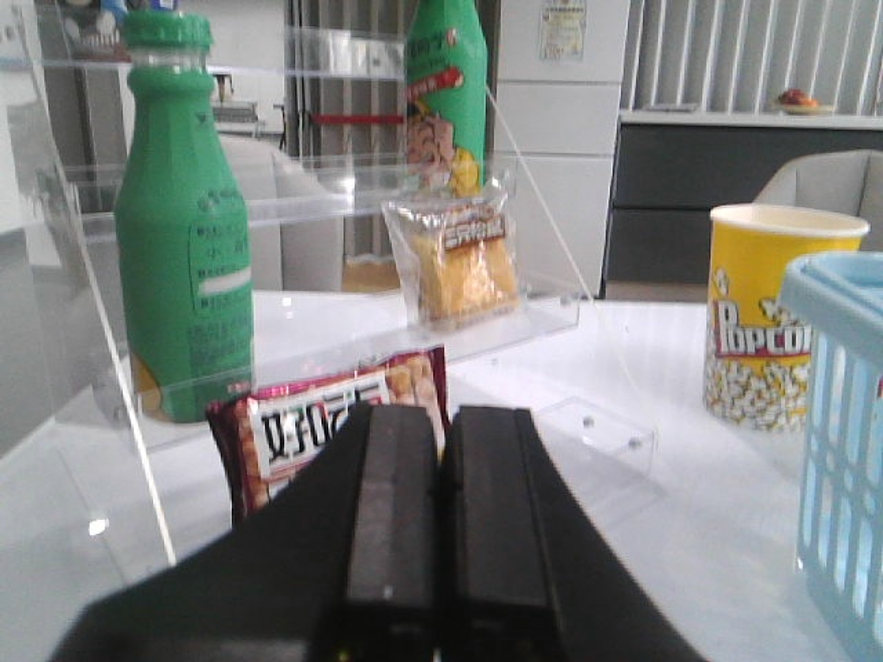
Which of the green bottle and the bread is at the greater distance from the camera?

the bread

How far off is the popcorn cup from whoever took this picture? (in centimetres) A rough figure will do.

about 55 centimetres

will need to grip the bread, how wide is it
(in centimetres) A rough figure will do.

about 9 centimetres

